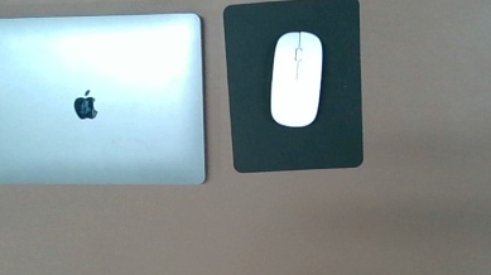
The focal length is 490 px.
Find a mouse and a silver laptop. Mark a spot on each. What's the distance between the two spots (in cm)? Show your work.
Mouse: pixel (297, 54), depth ≈ 58.2 cm
Silver laptop: pixel (85, 100), depth ≈ 62.0 cm
Difference across the image ≈ 27.0 cm
Depth difference = 62.0 - 58.2 = 3.8 cm
Total distance = sqrt(difference across the image^2 + depth difference^2) = sqrt(27.0^2 + 3.8^2) = 27.3 cm
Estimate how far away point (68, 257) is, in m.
0.668
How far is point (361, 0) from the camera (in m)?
0.584
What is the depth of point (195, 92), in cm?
60.7
